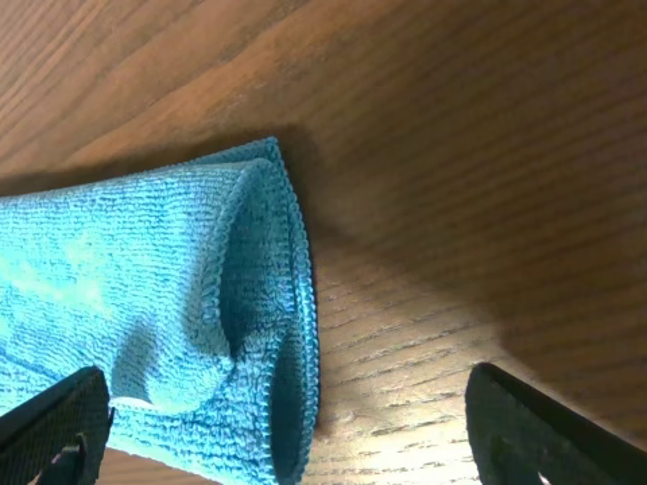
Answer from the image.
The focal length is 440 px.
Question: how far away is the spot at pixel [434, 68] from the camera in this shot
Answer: 11.7 cm

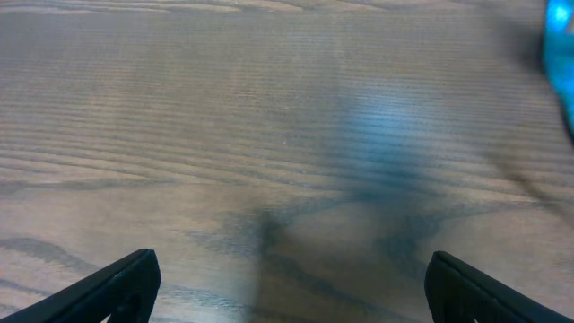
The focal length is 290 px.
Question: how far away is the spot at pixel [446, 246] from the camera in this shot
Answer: 17.4 cm

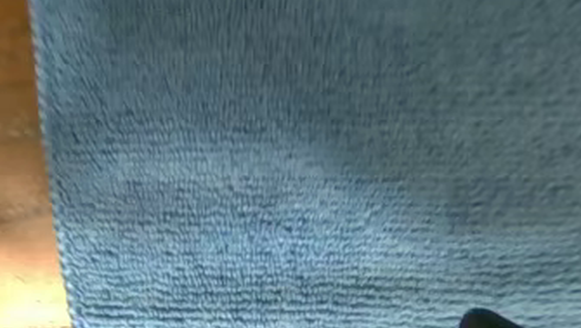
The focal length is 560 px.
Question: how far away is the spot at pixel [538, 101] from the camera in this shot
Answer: 12.2 cm

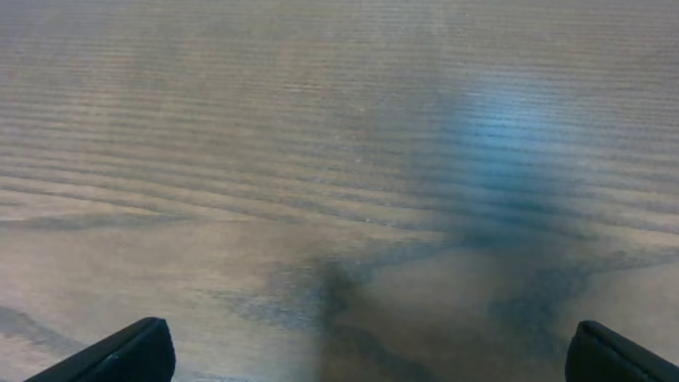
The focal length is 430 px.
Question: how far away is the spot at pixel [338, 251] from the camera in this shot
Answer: 19.7 cm

